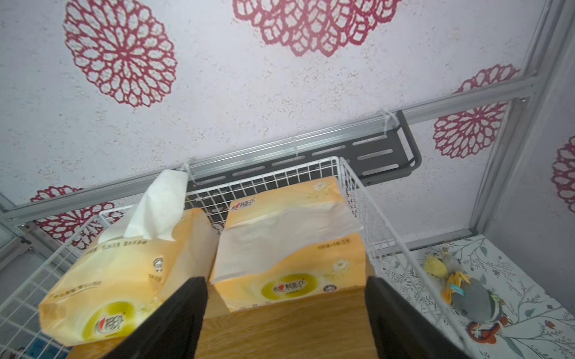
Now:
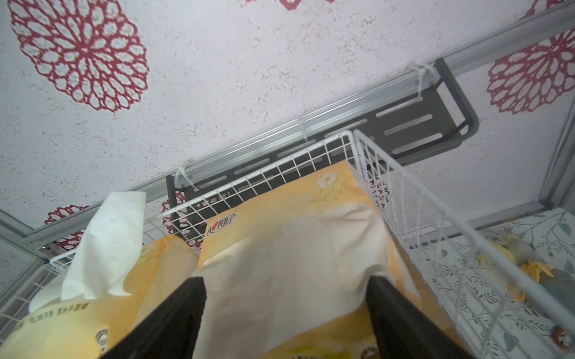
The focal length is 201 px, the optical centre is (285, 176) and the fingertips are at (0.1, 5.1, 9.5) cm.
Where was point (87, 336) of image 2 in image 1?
[147, 260]
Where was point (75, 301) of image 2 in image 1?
[136, 238]
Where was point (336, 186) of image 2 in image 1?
[325, 190]
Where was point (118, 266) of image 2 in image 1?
[165, 221]
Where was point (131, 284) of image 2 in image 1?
[175, 234]
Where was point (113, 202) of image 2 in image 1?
[166, 176]
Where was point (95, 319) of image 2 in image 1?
[153, 250]
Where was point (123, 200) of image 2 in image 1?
[173, 176]
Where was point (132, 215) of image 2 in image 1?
[178, 187]
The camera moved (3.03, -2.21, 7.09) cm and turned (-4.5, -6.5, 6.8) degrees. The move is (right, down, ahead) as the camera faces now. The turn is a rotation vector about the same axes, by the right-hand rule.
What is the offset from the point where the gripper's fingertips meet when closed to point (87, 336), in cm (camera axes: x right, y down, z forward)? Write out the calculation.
Match in image 1: (147, 260)
Lens distortion: small
Without the rotation = (147, 260) rotated by (4.5, 6.5, -6.8) degrees = (190, 250)
Disparity in x = 190 - 87 = 103 px
Pixels from centre = 190 - 285 = -95 px
Depth = (focal length * move right - pixels from centre * move ahead) / disparity = (201 * 3.03 - (-95) * 7.09) / 103 = (609.03 - (-673.55)) / 103 = 1282.58 / 103 = 12.5 cm
Right of the camera: about -12.3 cm
Down from the camera: about 9.4 cm
From the fingertips = (right, down, depth) - fingertips = (-12.3, 9.4, 12.5) - (0.1, 5.1, 9.5) = (-12.4, 4.3, 3.0) cm
Between the fingers? no
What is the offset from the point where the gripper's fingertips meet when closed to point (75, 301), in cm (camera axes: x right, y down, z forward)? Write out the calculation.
Match in image 1: (136, 238)
Lens distortion: small
Without the rotation = (136, 238) rotated by (4.5, 6.5, -6.8) degrees = (178, 232)
Disparity in x = 178 - 75 = 103 px
Pixels from centre = 178 - 285 = -107 px
Depth = (focal length * move right - pixels from centre * move ahead) / disparity = (201 * 3.03 - (-107) * 7.09) / 103 = (609.03 - (-758.63)) / 103 = 1367.66 / 103 = 13.3 cm
Right of the camera: about -13.9 cm
Down from the camera: about 7.8 cm
From the fingertips = (right, down, depth) - fingertips = (-13.9, 7.8, 13.3) - (0.1, 5.1, 9.5) = (-14.0, 2.7, 3.8) cm
Between the fingers? no
